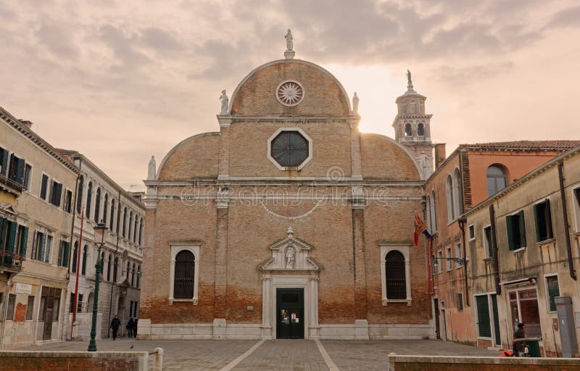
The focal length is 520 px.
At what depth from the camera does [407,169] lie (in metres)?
28.2

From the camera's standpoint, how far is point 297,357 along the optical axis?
16.7 meters

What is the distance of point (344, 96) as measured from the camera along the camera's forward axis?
29.0 metres

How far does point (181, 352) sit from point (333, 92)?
16595 mm

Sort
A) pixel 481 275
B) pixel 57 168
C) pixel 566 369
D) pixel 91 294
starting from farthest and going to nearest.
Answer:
pixel 91 294, pixel 57 168, pixel 481 275, pixel 566 369

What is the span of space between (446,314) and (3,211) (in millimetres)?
19399

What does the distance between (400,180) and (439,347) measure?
9.93 metres

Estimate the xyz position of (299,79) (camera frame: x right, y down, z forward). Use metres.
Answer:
(0.51, -5.96, 29.23)

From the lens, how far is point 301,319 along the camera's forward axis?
85.8ft

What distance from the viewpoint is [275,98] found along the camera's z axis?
28938 millimetres

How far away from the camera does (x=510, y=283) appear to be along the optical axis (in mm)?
17438

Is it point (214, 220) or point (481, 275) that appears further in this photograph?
point (214, 220)

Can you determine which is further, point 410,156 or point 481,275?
point 410,156

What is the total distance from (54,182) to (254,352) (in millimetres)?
13476

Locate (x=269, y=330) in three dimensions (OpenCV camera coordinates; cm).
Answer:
(-102, 714, 2572)

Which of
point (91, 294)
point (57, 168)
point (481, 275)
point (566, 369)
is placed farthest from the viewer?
point (91, 294)

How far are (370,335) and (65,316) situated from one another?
51.0 ft

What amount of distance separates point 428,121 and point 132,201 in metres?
36.0

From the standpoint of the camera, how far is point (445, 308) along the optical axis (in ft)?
79.4

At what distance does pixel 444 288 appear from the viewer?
24.4 metres

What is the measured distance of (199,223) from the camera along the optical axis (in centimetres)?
2712

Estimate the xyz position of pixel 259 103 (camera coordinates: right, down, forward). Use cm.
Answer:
(-167, -456, 2889)
